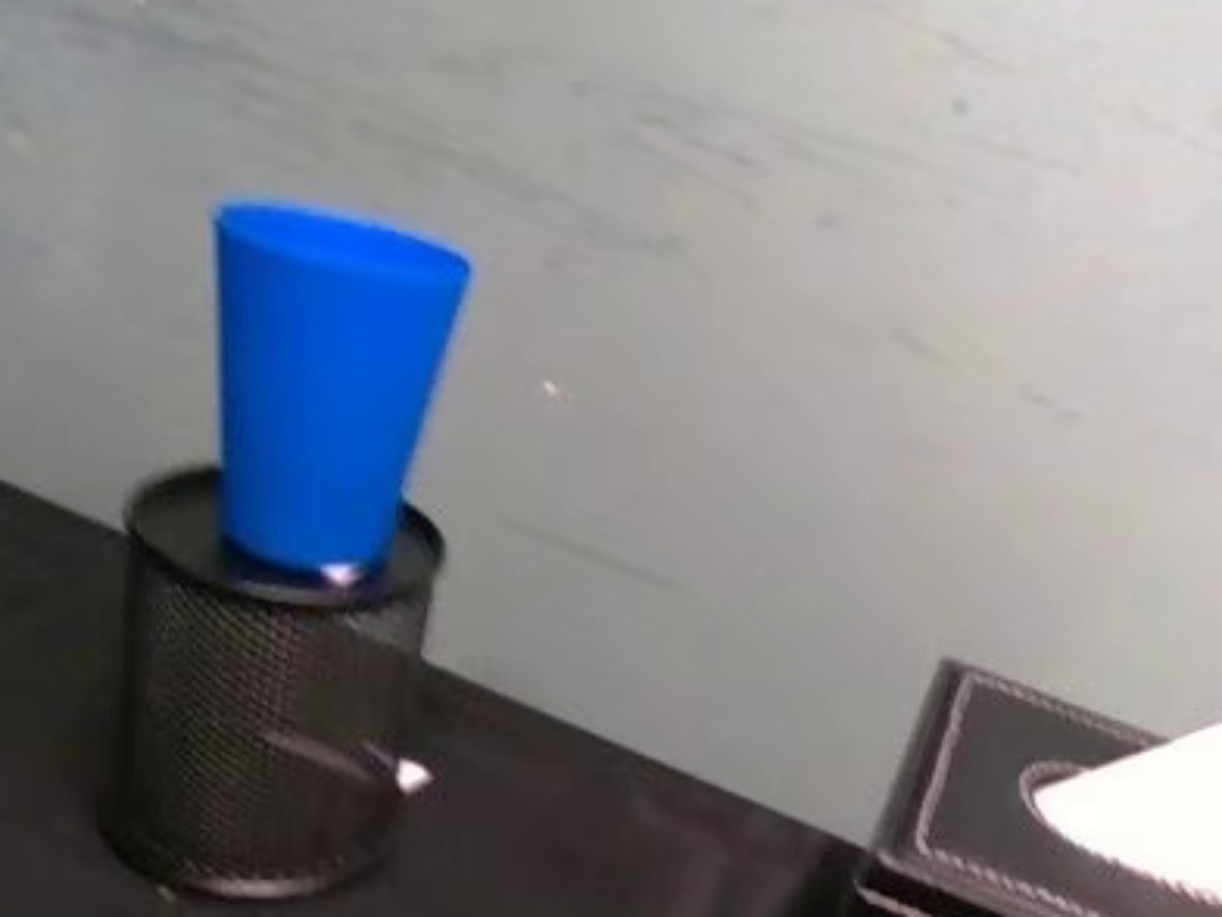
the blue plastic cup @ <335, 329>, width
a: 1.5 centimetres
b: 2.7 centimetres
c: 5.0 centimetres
c
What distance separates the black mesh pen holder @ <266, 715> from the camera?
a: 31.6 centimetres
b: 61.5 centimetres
a
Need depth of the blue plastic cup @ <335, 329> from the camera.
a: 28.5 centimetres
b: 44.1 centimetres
a
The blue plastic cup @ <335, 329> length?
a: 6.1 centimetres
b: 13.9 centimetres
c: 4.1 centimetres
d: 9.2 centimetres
d
